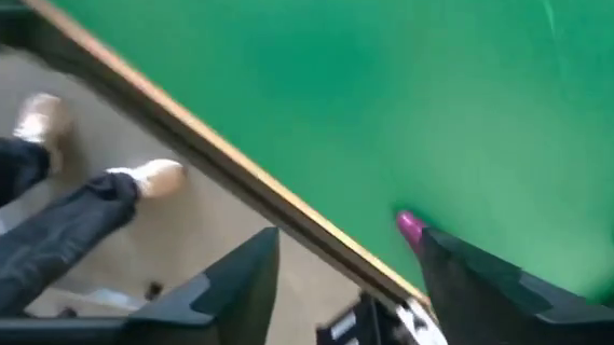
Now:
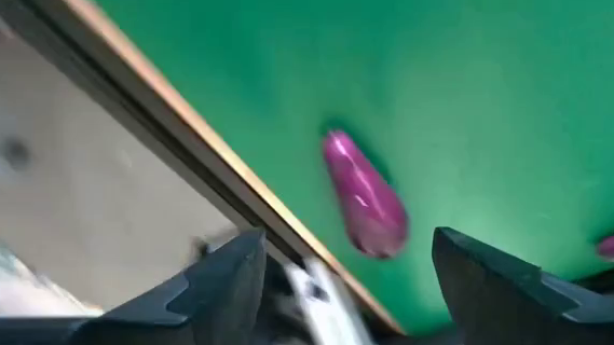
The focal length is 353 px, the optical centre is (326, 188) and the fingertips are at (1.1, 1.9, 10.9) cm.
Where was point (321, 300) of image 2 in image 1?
[423, 329]
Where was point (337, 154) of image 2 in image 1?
[407, 222]
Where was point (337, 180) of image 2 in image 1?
[409, 240]
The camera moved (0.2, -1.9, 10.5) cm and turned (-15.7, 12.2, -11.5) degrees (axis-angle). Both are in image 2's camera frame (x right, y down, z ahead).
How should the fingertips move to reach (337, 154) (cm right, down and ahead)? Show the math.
In image 1: (407, 222)
Lens distortion: small, but the point shifts too little to triangulate reliably
Estimated depth ~ 13.8 cm
Right of the camera = (x - centre x) * depth / focal length = (337 - 326) * 13.8 / 353 = 0.4 cm
Down from the camera = (y - centre y) * depth / focal length = (154 - 188) * 13.8 / 353 = -1.3 cm
From the fingertips = (right, down, depth) - fingertips = (0.4, -1.3, 13.8) - (1.1, 1.9, 10.9) = (-0.7, -3.2, 2.9) cm
If I closed now, would that point be between the fingertips? no
